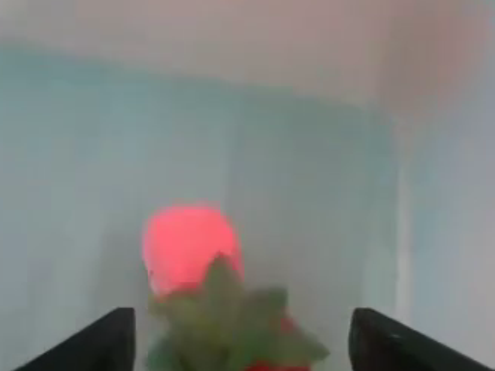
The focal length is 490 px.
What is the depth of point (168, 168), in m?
0.16
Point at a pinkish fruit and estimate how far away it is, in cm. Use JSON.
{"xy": [190, 246], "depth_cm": 12.9}
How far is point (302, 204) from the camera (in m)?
0.16
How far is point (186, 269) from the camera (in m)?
0.13
